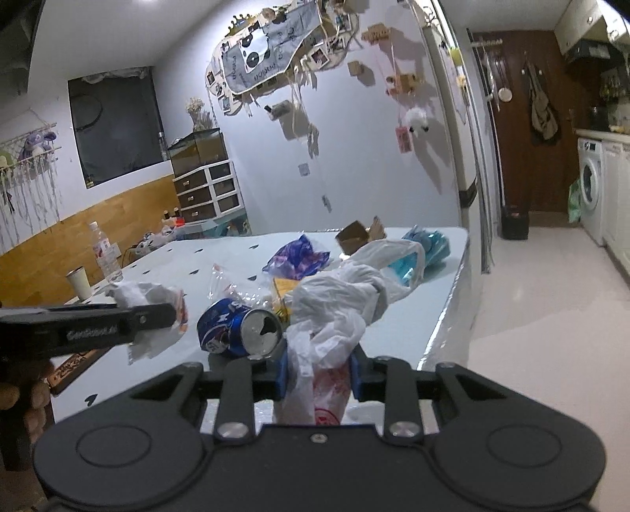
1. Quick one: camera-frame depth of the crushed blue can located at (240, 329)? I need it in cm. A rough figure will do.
28 cm
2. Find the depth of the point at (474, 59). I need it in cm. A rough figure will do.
185 cm
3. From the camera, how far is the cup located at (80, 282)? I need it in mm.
730 mm
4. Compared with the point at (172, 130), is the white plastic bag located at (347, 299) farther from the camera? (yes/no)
no
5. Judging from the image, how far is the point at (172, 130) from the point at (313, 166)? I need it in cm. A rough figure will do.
116 cm
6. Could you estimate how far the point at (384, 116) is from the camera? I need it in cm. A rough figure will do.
97 cm
